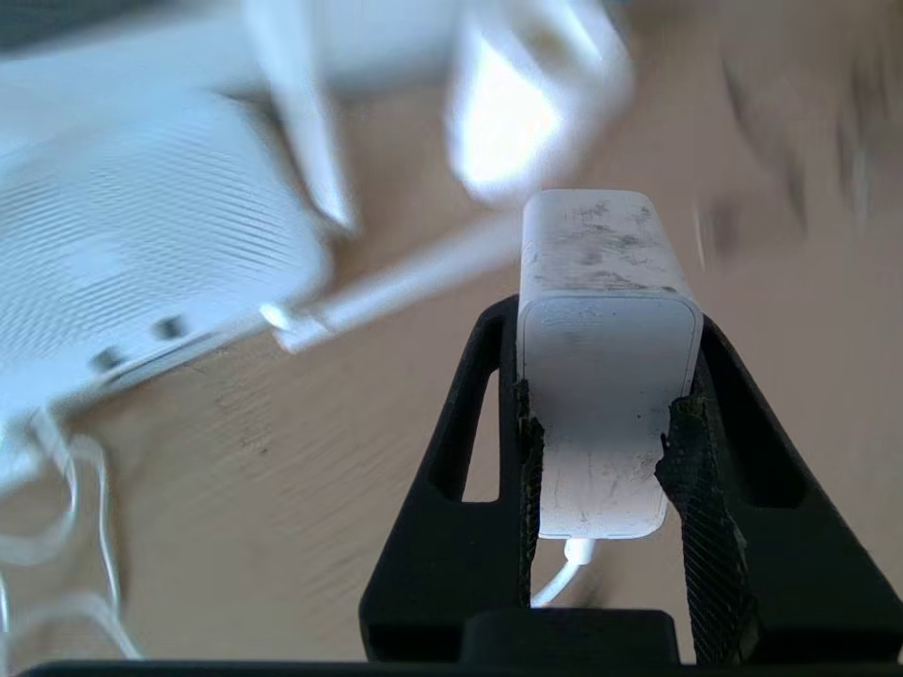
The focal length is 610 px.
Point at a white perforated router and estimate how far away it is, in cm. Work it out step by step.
Pixel: (125, 231)
Edge pixels: (55, 138), (142, 378)
Size in the image = sqrt((142 - 55)^2 + (378 - 138)^2) = 255 px
Physical size: about 13.1 cm
Distance = focal length * physical size / size in the image = 610 * 13.1 / 255 = 31.3 cm
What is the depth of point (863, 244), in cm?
51.2
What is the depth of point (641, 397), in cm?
10.5
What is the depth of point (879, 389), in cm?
47.5
